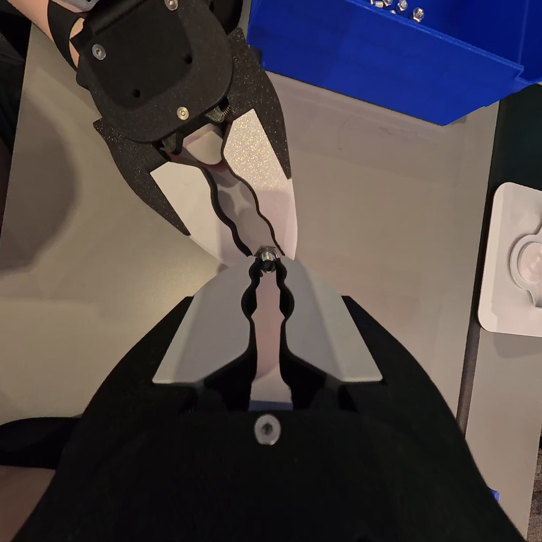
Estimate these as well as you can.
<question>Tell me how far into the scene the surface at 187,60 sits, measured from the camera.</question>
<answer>11.2 centimetres</answer>
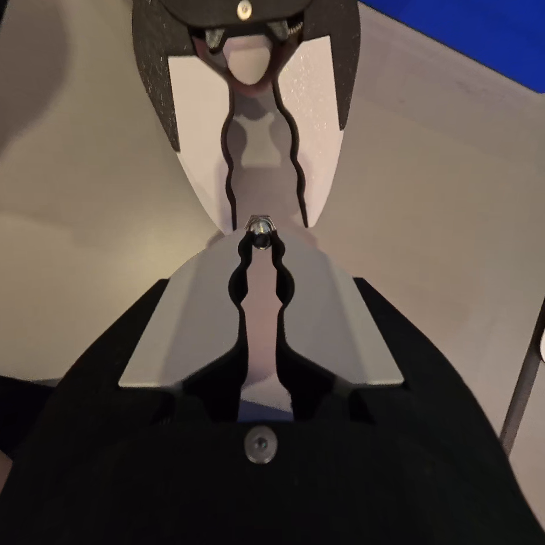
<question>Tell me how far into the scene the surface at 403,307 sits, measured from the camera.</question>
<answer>30.2 centimetres</answer>
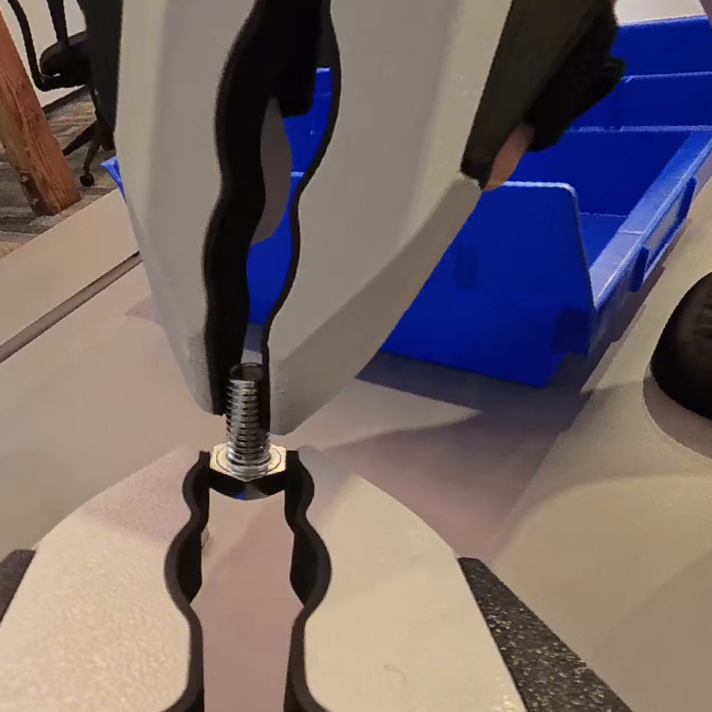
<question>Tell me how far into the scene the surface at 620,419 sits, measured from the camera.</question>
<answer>29.9 centimetres</answer>
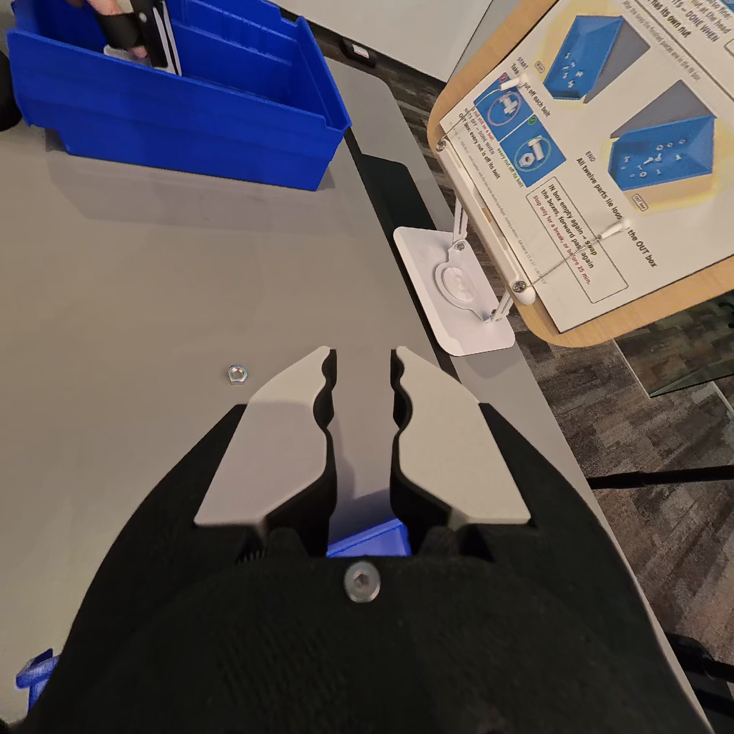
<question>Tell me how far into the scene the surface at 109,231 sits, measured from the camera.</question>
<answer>29.2 centimetres</answer>
